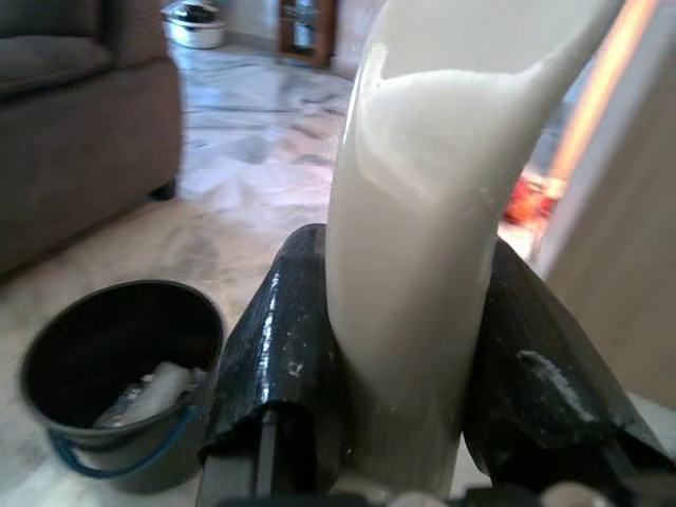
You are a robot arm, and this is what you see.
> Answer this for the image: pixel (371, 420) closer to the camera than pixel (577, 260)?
Yes
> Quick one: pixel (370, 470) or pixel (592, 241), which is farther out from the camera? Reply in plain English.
I think pixel (592, 241).
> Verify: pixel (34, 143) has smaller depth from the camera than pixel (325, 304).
No
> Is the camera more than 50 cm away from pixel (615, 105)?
Yes
